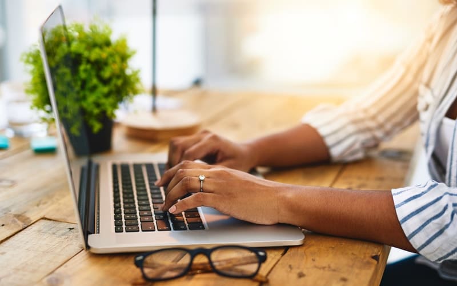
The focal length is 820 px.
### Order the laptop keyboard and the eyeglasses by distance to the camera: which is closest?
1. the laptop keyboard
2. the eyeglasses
2.

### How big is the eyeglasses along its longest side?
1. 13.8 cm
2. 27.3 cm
1.

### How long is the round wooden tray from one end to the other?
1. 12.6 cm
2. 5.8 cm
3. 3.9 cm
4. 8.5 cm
1.

